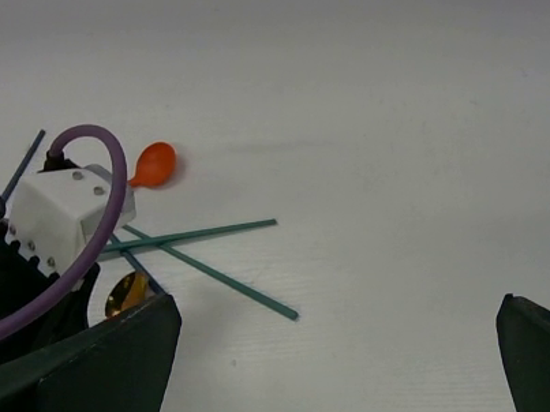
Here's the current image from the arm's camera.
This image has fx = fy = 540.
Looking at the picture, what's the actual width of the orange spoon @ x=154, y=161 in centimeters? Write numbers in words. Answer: Three centimetres.
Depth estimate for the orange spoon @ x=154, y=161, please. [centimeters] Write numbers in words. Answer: Forty-nine centimetres.
